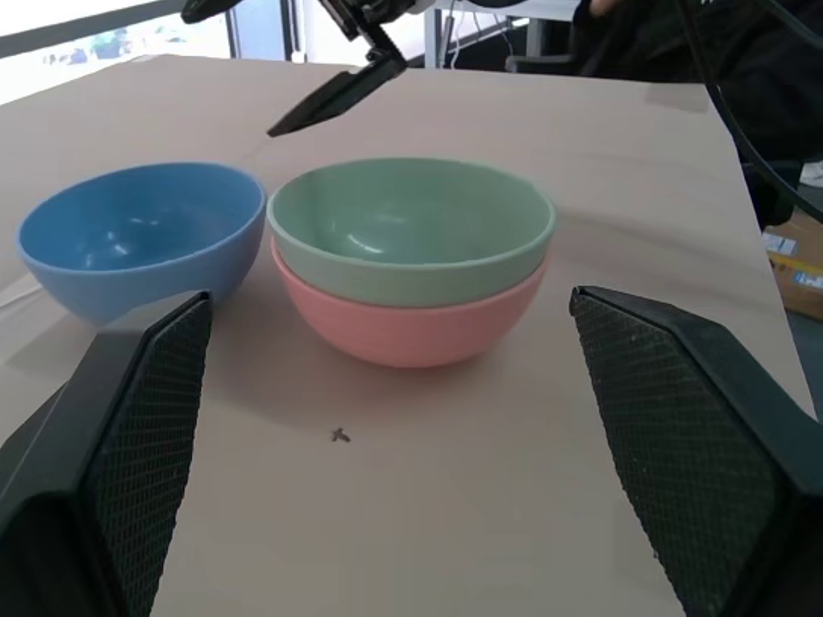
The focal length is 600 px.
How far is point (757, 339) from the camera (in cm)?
29.8
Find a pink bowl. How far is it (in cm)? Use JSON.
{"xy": [407, 321], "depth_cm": 25.0}
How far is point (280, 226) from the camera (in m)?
0.300
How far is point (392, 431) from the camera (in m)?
0.258
